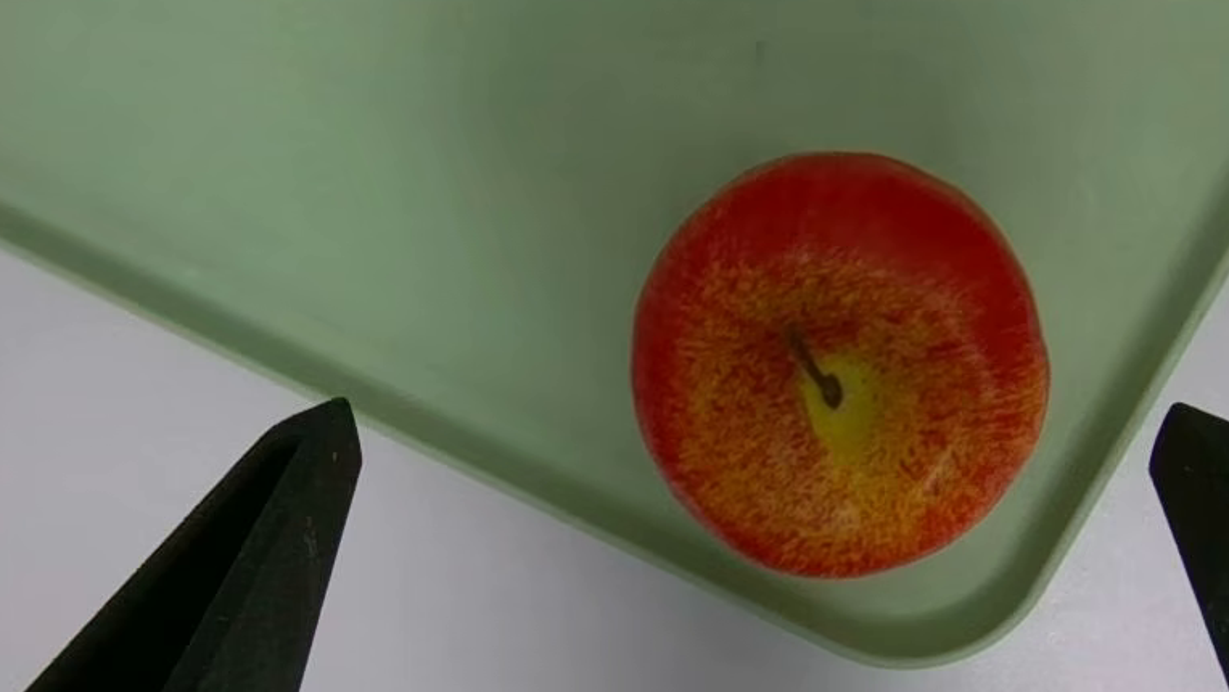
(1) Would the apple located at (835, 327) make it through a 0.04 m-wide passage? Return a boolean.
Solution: false
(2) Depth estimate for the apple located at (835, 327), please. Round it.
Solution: ~17 cm
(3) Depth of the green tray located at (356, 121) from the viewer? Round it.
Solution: ~25 cm
